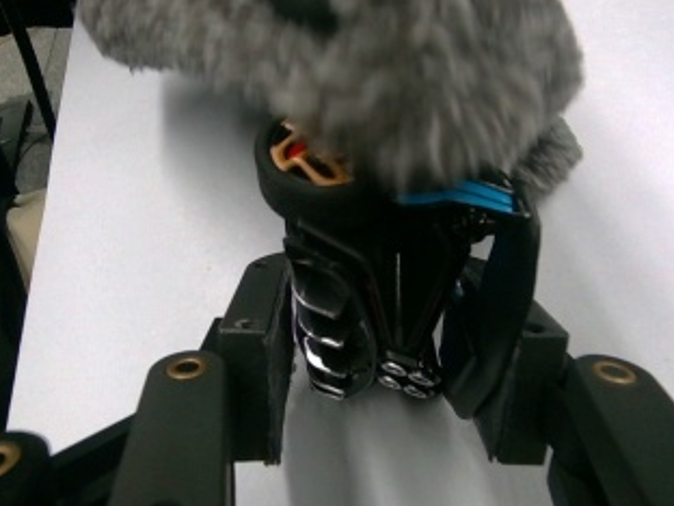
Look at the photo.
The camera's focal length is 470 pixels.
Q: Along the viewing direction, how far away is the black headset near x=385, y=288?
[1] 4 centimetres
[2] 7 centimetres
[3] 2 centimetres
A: 2
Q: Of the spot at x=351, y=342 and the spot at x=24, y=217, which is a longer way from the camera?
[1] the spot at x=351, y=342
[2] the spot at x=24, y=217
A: 2
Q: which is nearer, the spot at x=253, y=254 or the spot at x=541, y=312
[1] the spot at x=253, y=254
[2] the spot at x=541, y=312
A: 2
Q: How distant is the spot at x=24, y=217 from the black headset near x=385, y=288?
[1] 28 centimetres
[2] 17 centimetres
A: 1
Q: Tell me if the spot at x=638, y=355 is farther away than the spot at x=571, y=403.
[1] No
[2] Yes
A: 2
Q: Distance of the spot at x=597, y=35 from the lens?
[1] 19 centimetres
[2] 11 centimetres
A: 1
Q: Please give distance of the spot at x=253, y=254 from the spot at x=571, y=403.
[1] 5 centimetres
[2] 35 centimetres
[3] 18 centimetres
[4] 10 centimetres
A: 4
